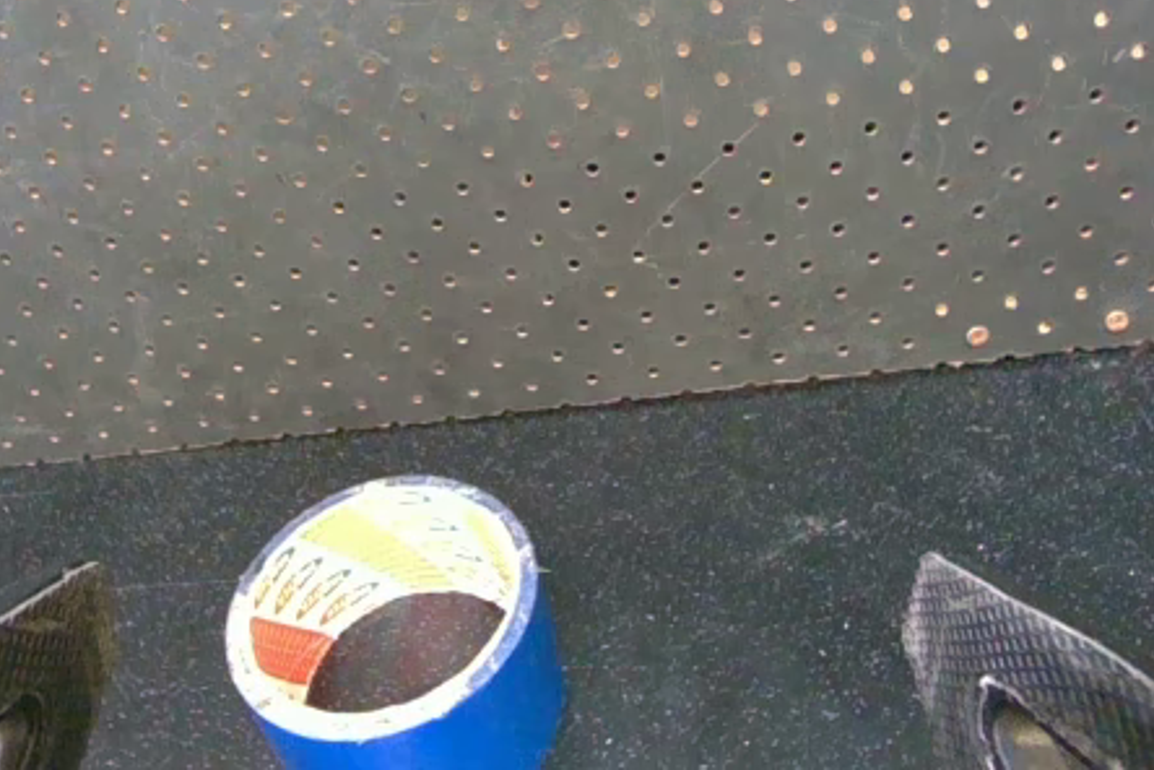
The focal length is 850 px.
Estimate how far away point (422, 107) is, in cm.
32.2
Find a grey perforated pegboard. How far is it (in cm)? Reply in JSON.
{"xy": [666, 115], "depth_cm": 31.3}
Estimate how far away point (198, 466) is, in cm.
38.5
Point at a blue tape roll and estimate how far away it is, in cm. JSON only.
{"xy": [482, 721], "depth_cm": 21.0}
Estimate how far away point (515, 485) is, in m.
0.334
